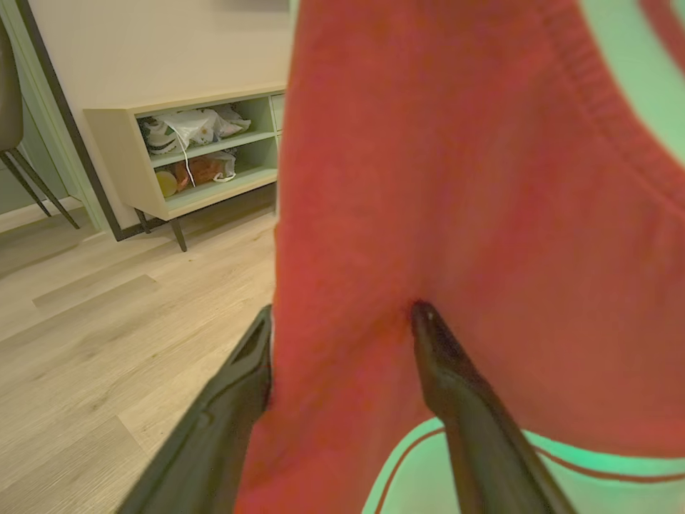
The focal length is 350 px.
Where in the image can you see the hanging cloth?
(459, 214)

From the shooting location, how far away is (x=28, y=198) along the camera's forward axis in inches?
72.99

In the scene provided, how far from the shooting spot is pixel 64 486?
2.014 feet

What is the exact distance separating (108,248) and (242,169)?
66.3 cm

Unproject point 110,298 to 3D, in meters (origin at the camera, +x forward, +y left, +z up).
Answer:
(1.160, 0.755, -0.137)

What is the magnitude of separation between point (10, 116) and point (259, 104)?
0.872 meters

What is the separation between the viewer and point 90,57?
1324mm

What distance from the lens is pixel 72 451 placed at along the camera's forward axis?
0.678 m

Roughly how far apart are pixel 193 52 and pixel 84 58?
43.2cm

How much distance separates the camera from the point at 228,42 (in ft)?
5.488

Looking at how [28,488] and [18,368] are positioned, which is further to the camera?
[18,368]

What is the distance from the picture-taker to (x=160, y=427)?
0.707 metres

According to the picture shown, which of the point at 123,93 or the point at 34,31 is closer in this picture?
the point at 34,31

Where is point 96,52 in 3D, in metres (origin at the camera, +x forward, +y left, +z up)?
(1.332, 0.934, 0.777)

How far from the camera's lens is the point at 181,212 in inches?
54.47

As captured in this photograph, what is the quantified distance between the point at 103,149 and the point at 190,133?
375 mm

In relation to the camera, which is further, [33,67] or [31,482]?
[33,67]

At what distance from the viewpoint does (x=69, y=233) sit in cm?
170.2
